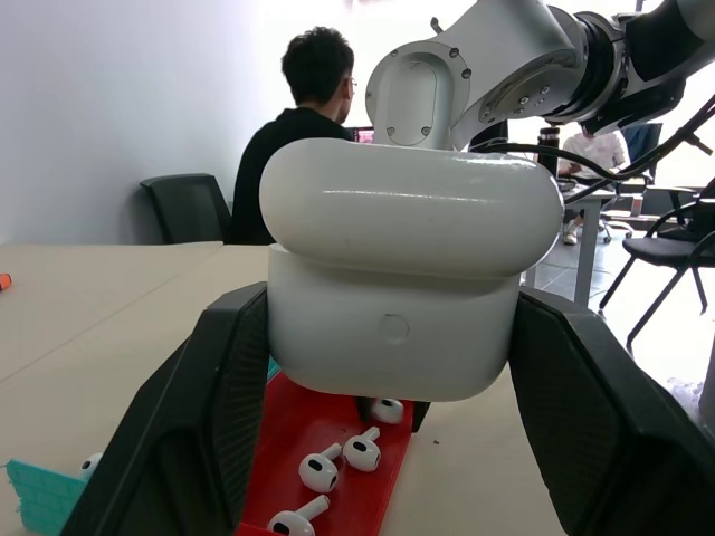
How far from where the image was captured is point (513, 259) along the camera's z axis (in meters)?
0.077

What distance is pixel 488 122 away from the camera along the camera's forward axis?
263 mm

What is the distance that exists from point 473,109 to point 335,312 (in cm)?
18.8

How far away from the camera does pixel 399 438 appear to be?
0.254m

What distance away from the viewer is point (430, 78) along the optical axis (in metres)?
0.212

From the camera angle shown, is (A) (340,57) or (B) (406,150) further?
(A) (340,57)

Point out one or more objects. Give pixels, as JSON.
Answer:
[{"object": "person", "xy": [301, 122]}]

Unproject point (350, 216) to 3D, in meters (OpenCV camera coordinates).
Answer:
(-0.001, -0.009, 0.075)

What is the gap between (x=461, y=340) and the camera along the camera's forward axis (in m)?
0.085

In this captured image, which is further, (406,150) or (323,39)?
(323,39)

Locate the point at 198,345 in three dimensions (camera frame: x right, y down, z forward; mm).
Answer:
(-25, 12, 70)

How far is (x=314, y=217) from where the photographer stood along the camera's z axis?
0.076m

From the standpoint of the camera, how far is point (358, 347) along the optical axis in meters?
0.086

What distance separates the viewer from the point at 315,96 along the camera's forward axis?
1.021m

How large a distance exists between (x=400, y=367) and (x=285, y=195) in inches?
1.56

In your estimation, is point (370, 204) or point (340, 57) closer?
point (370, 204)

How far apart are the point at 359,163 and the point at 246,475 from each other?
5.7 centimetres

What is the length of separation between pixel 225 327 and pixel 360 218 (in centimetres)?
3.0
